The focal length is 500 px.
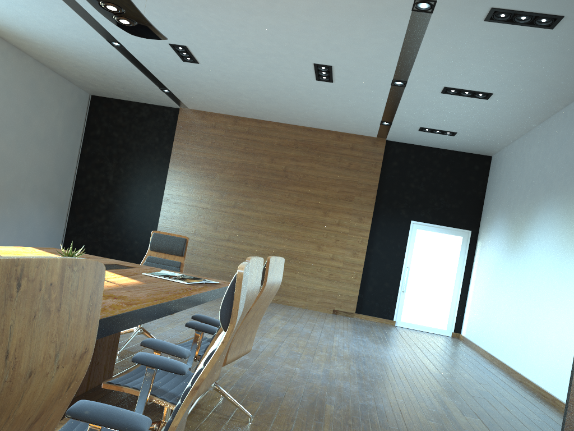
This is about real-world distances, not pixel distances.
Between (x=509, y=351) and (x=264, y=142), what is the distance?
20.0 ft

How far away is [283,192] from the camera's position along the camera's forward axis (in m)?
10.3

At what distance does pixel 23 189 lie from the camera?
30.7 feet

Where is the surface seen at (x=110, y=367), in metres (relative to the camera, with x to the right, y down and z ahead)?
(-1.30, 0.95, 3.65)

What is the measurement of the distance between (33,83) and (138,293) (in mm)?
8073

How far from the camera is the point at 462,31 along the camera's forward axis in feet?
16.9

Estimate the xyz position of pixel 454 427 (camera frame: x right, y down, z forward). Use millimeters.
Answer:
(1359, 1532, 4020)

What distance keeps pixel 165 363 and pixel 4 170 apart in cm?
837

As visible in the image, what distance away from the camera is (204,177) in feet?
34.6

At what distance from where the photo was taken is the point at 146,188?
35.4ft

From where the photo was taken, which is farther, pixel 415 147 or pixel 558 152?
pixel 415 147

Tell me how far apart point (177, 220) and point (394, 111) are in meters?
5.02

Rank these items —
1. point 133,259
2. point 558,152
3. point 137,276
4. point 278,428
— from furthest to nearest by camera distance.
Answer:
point 133,259, point 558,152, point 137,276, point 278,428

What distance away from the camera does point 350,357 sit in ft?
19.9

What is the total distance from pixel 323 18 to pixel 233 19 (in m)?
1.14

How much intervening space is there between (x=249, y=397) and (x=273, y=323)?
3742 millimetres

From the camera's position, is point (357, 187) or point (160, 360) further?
point (357, 187)

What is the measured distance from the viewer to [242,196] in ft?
34.2

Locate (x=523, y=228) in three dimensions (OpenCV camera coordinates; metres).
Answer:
(3.55, -0.16, 7.45)

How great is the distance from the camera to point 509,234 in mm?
8033

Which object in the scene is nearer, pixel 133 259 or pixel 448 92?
pixel 448 92

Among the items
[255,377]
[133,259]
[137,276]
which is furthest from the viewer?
[133,259]

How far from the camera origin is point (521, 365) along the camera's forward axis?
21.7 feet
